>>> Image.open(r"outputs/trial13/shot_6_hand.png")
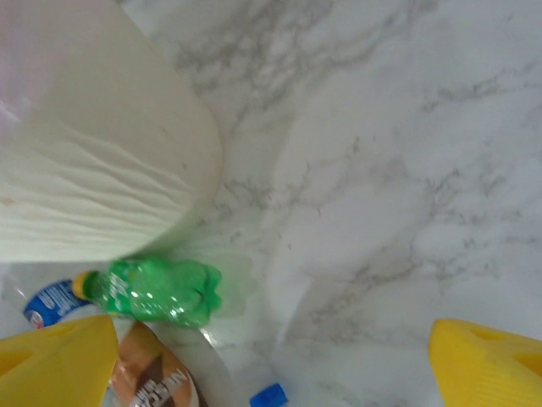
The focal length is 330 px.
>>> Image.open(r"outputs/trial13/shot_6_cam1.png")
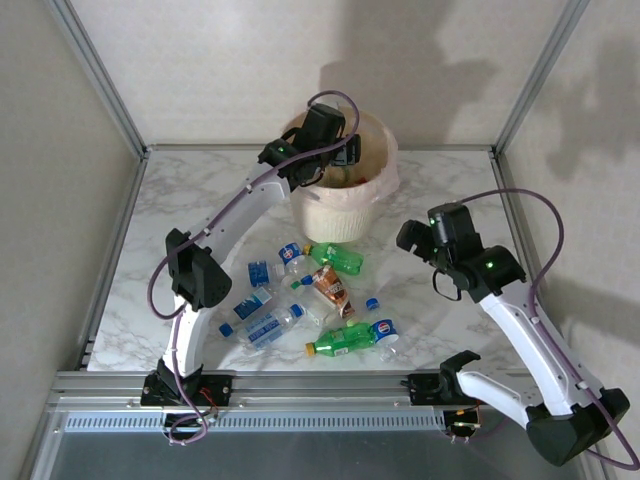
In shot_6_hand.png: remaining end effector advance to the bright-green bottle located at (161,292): 167 millimetres.
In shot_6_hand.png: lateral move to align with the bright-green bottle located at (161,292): Left by 100 millimetres.
